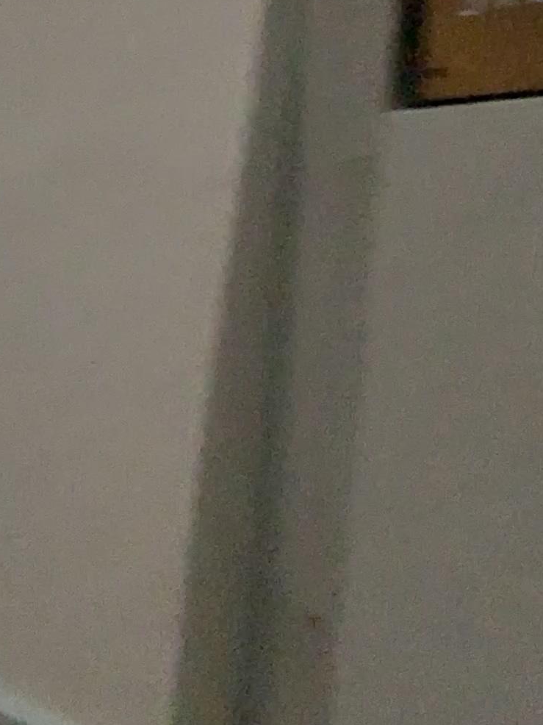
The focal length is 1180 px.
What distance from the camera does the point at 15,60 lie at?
2.05 metres

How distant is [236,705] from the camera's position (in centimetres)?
180

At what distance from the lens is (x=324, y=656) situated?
5.37 feet

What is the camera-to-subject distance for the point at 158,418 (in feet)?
5.89

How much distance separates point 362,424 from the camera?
157cm

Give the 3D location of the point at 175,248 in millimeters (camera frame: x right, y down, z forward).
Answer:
(-147, -174, 1800)

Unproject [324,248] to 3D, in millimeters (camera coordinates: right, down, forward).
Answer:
(74, -160, 1653)

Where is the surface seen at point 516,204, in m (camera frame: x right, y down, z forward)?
(0.28, -0.18, 1.32)

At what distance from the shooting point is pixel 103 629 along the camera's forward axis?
6.09ft

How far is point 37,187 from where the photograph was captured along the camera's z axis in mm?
1999

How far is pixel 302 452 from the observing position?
1.70 meters

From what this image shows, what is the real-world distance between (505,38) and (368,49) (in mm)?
251

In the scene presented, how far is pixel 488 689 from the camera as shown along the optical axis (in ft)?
4.43
